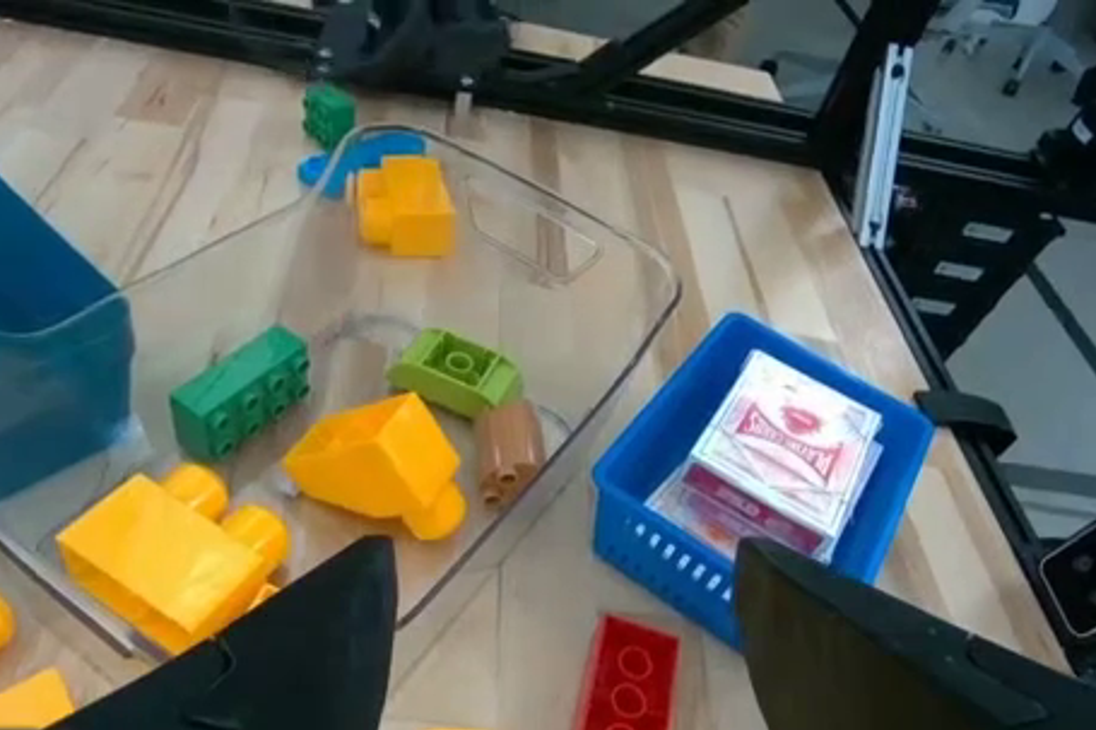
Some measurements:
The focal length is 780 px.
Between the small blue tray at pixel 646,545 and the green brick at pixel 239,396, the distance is 18.5 cm.
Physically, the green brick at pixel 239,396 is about 6.8 cm in length.
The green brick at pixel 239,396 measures 3.6 cm across.
